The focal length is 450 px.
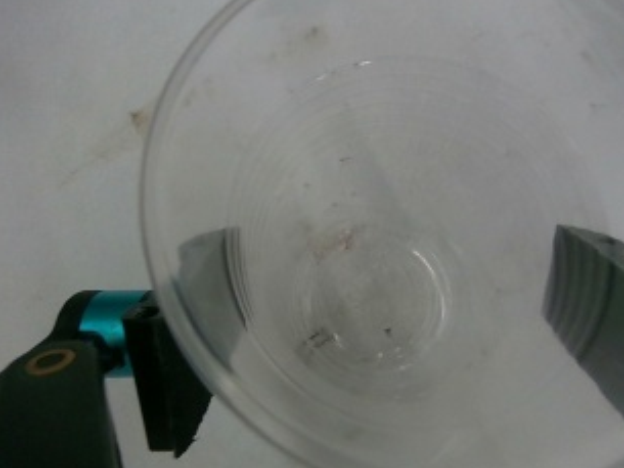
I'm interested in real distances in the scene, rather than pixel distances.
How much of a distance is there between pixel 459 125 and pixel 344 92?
0.042 meters

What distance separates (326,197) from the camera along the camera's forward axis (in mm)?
150

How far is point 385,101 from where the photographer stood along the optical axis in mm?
156

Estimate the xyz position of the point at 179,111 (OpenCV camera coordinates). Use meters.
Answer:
(-0.046, -0.043, 0.160)

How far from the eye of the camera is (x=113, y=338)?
6.9cm

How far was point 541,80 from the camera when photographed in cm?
15.3

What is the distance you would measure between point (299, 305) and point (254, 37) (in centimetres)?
9.8

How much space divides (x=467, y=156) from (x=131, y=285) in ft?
0.392

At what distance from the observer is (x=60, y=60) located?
167mm

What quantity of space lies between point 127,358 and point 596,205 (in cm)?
14.8

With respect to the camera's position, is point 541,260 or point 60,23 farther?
point 60,23

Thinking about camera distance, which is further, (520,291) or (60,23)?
(60,23)

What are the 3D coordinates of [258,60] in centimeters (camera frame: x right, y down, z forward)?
(-1.9, -6.3, 16.2)

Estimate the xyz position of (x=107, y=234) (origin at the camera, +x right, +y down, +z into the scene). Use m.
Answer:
(-0.067, 0.000, 0.152)

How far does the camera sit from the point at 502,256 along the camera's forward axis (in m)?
0.142

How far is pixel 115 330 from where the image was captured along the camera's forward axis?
69 mm

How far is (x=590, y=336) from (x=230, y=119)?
127mm

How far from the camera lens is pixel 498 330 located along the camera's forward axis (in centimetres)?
13.7

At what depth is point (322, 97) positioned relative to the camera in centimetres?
15.7

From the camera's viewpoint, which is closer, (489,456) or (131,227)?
(489,456)
